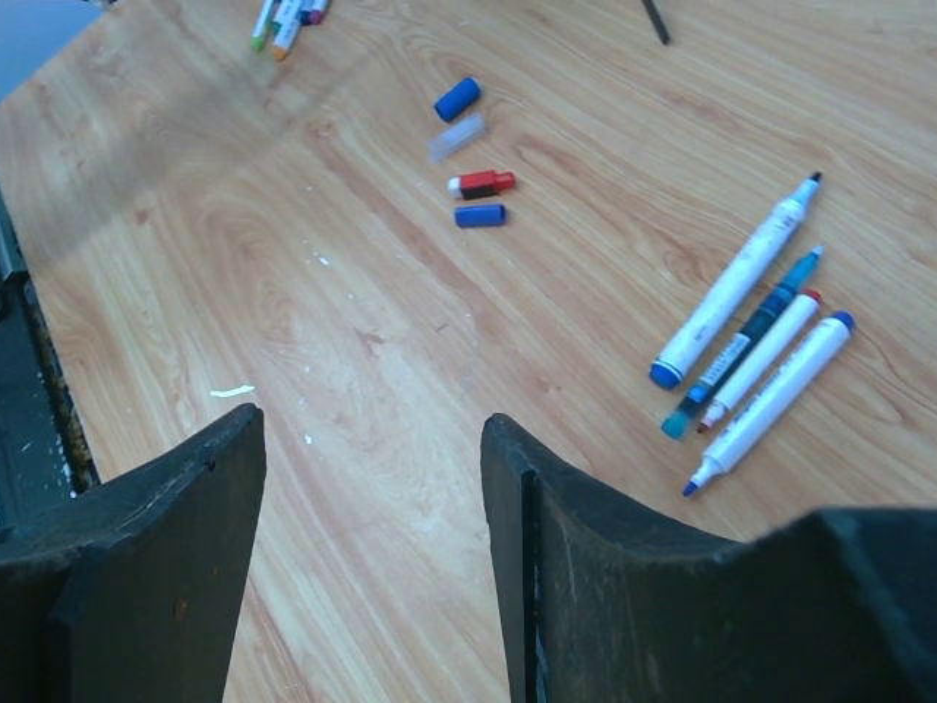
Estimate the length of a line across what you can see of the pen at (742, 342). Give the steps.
Physical size: about 12.0 cm
Edge pixels: (667, 434), (822, 247)
Size in the image = sqrt((822 - 667)^2 + (434 - 247)^2) = 243 px
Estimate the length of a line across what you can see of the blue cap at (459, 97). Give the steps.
Physical size: about 3.2 cm
Edge pixels: (439, 116), (475, 84)
Size in the image = sqrt((475 - 439)^2 + (116 - 84)^2) = 48 px
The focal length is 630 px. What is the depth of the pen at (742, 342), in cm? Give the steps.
Depth = focal length * physical size / size in the image = 630 * 12.0 / 243 = 31.1 cm
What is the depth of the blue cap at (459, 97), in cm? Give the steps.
Depth = focal length * physical size / size in the image = 630 * 3.2 / 48 = 42.0 cm
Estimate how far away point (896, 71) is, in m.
0.33
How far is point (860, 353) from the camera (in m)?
0.28
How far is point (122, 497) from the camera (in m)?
0.09
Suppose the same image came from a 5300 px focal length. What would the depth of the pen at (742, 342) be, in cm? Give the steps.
Depth = focal length * physical size / size in the image = 5300 * 12.0 / 243 = 261.7 cm
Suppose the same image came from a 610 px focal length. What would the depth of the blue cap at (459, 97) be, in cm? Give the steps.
Depth = focal length * physical size / size in the image = 610 * 3.2 / 48 = 40.7 cm
